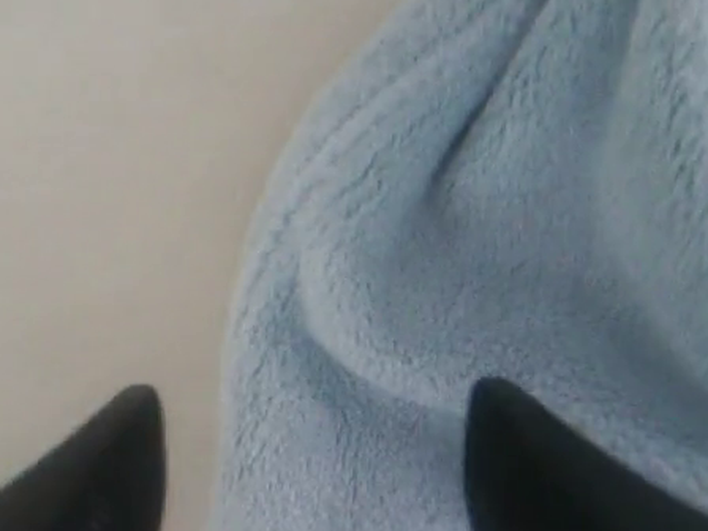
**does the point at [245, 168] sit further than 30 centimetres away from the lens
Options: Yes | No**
No

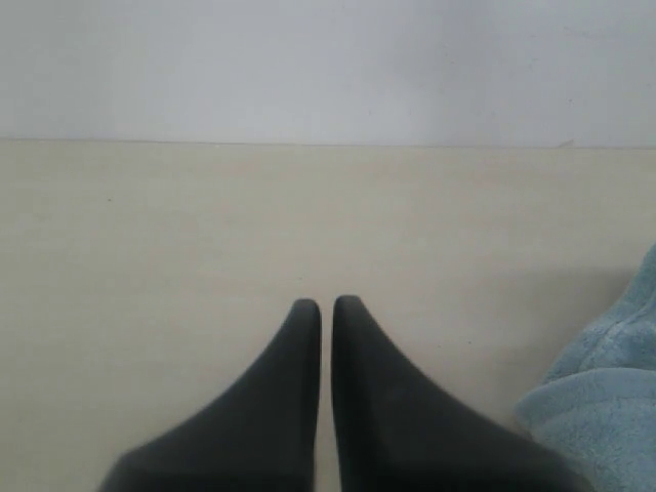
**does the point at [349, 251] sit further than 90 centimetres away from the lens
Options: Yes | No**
No

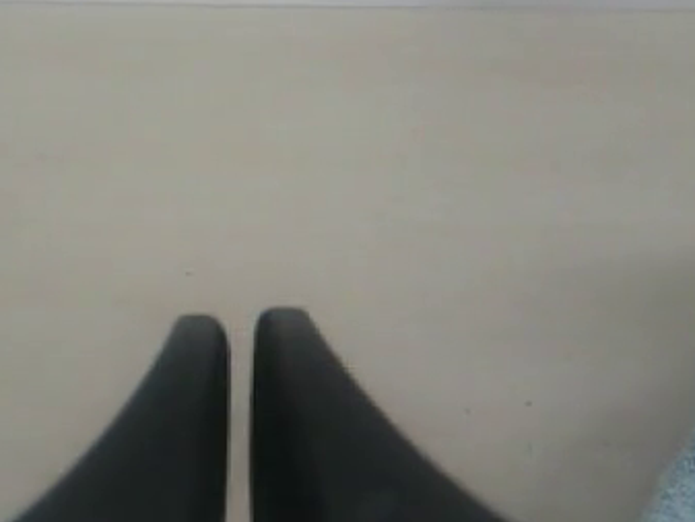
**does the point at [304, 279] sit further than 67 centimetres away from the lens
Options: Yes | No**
No

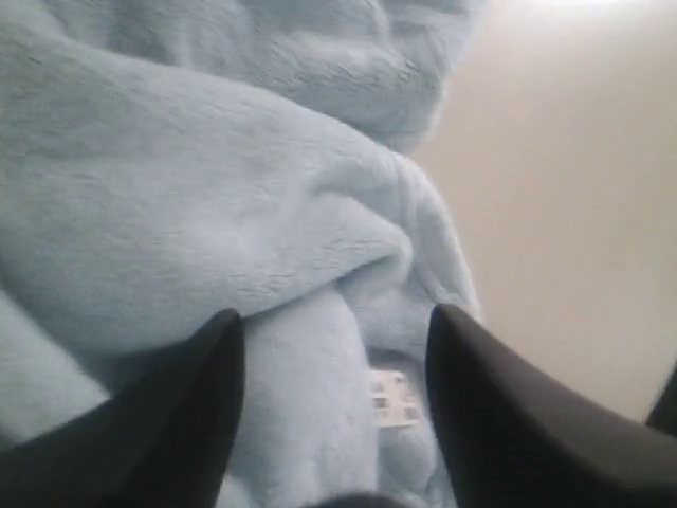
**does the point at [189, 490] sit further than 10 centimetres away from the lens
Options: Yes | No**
No

